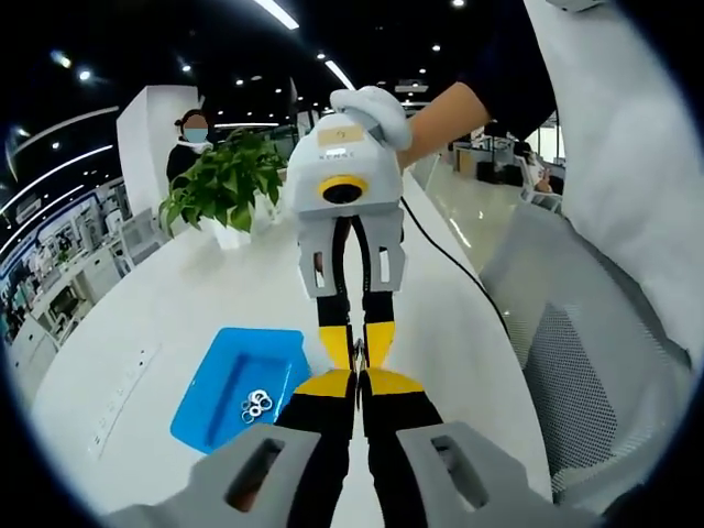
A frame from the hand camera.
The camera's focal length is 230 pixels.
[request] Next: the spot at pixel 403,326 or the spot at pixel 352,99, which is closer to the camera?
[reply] The spot at pixel 352,99
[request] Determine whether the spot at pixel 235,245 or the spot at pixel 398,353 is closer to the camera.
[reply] The spot at pixel 398,353
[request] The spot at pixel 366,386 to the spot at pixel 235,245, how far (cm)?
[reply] 65.8 cm
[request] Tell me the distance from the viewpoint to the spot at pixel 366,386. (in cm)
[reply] 9.5 cm
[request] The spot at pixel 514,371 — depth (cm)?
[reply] 21.2 cm
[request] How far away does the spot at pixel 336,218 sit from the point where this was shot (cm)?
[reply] 17.1 cm
